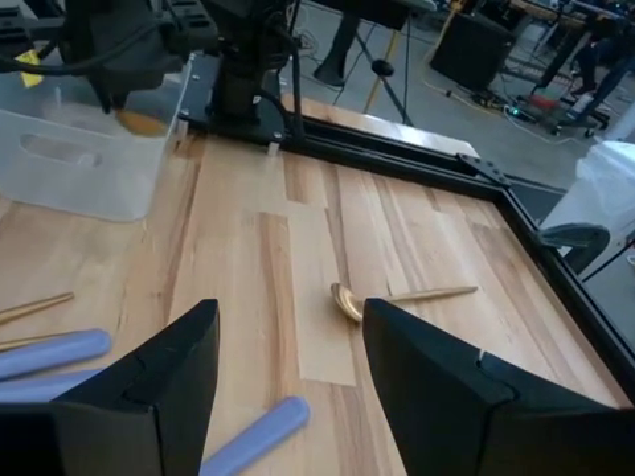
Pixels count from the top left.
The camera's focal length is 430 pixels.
**Question:** Would shifting the gripper slightly leftward, as seen by the camera, bring it nearer to the lavender handle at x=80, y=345?
**Answer:** yes

**Question:** If the gripper must move away from the lavender handle, should it shift left or right in this view?
**Answer:** right

